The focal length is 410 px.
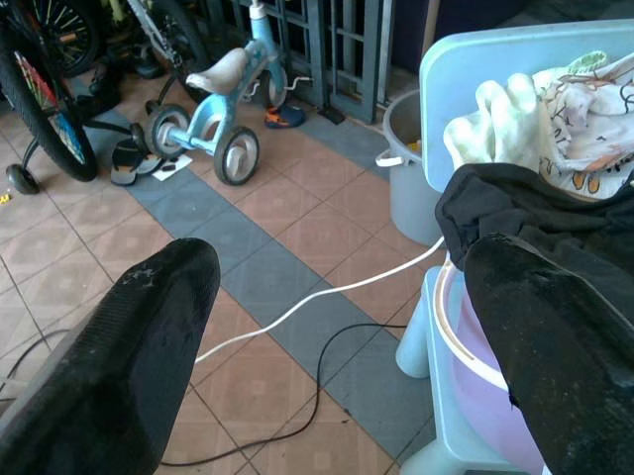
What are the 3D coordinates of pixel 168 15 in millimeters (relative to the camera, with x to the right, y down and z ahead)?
(-496, -732, 1305)

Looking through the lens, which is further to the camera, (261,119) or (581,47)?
(261,119)

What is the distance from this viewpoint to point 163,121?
123.2 cm

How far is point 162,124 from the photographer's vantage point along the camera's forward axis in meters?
1.23

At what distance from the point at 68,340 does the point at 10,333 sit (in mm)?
1146

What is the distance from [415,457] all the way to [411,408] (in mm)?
155

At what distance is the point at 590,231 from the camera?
31.1 centimetres

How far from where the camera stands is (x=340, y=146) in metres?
1.30

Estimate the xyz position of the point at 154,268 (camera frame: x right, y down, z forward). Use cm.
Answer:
(-3.1, 0.6, 7.5)

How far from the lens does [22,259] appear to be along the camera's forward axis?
3.526ft

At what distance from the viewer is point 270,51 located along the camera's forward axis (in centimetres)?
128.1

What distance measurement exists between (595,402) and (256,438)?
2.741 feet

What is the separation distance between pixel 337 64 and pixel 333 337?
90.9 cm

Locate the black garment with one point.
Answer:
[535, 208]

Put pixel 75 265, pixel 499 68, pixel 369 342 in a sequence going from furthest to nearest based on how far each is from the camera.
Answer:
pixel 75 265
pixel 369 342
pixel 499 68

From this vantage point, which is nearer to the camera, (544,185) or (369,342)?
(544,185)

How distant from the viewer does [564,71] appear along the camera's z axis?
15.42 inches

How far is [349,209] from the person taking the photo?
112.7 cm
